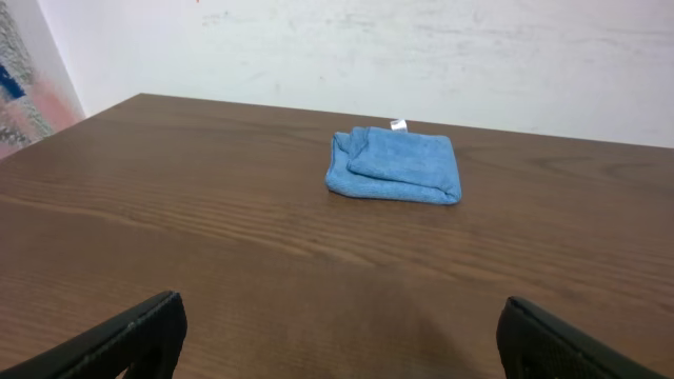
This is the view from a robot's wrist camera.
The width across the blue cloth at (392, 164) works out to 15.4 cm.
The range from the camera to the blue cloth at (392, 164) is 41.8 cm.
